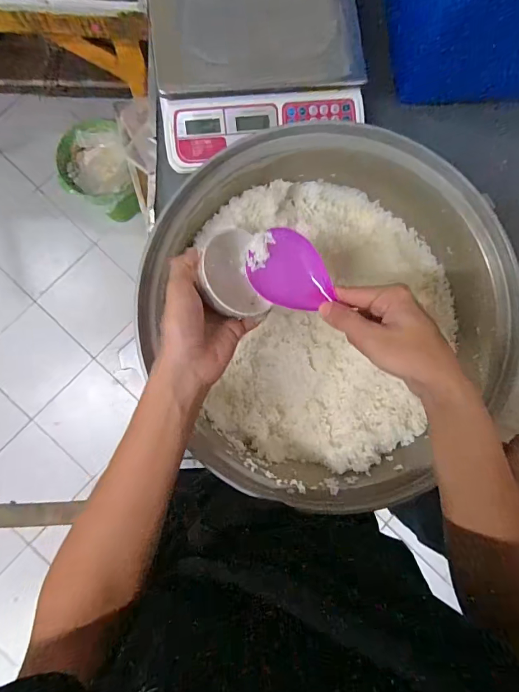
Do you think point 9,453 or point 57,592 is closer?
point 57,592

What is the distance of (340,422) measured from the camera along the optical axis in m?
0.576

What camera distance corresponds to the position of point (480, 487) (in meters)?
0.336

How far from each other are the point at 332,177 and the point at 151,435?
449 millimetres

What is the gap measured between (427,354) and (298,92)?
513 millimetres

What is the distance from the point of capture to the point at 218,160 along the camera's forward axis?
48.1 cm

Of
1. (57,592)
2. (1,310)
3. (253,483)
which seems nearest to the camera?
(57,592)

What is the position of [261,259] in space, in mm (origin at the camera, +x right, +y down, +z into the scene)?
(2, -82, 366)

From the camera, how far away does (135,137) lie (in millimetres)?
941

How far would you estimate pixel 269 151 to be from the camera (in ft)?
1.639

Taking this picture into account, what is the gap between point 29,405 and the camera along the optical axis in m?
1.424

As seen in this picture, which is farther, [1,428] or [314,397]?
[1,428]

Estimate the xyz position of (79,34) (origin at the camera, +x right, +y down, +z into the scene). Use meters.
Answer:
(-0.357, -0.621, 0.753)

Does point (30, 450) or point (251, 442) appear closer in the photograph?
point (251, 442)

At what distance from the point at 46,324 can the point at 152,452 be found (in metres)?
1.274

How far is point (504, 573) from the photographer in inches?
14.19

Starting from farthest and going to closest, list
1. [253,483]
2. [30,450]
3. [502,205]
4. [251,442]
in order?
1. [30,450]
2. [502,205]
3. [251,442]
4. [253,483]

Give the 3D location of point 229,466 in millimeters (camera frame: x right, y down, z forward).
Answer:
(-35, 140, 466)

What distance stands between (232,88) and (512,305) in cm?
53.2

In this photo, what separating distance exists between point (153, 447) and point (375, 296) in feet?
0.800

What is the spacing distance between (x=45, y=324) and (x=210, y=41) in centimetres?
116.7

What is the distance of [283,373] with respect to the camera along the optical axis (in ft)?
1.946

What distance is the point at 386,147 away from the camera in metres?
0.498
